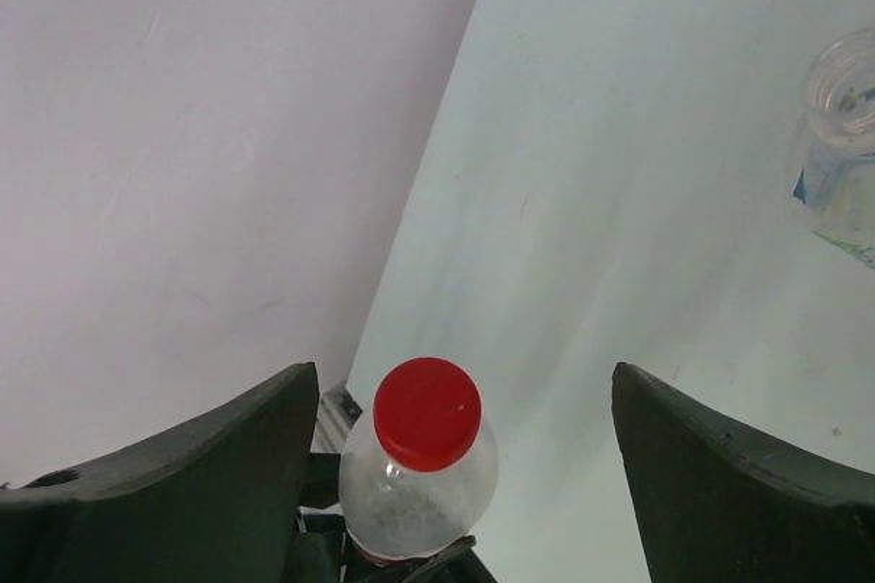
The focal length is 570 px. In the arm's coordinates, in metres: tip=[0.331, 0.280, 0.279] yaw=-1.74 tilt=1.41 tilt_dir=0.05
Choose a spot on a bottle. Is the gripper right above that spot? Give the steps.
Bottle: pixel (858, 152)
Going straight down, the gripper lands at: (863, 460)
Error right in the picture ≈ 0.079 m
Error up in the picture ≈ 0.065 m
Picture right, in the arm's axes = (cos(yaw), sin(yaw)) = (cos(-1.74), sin(-1.74)) = (-0.168, -0.986)
Picture up, in the arm's axes = (-sin(yaw), cos(yaw)) = (0.986, -0.168)
Move = error right · picture right + error up · picture up = 0.079 · (-0.168, -0.986) + 0.065 · (0.986, -0.168) = (0.051, -0.089) m
New position = tip + move = (0.331, 0.280) + (0.051, -0.089) = (0.382, 0.191) m
Length of the move = √(0.051² + (-0.089)²) = 0.103 m
Lined up (within 0.02 m)? 0.103 ≥ 0.02, so no
